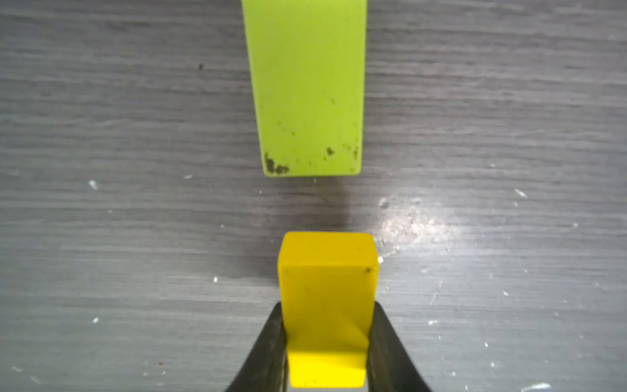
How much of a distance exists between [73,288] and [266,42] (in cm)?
13.5

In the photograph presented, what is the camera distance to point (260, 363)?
6.5cm

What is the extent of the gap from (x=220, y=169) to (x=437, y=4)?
0.084 meters

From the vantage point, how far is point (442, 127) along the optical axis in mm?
76

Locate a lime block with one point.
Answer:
(306, 77)

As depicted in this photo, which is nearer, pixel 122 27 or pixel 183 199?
pixel 122 27

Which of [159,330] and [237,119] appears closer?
[237,119]

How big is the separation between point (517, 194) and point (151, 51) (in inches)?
5.31

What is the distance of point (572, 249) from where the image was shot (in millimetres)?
94

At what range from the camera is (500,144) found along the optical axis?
7.8 cm

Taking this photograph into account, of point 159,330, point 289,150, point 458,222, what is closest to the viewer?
point 289,150

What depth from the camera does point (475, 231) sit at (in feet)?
0.302

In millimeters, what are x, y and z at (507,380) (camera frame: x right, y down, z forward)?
(111, 99, 131)

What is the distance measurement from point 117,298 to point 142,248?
1.32 inches

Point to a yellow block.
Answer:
(326, 270)

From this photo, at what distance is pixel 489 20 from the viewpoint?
0.063 meters

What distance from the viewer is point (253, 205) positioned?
0.091m

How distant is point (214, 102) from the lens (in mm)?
76

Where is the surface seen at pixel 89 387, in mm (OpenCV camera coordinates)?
(-129, 103, 142)
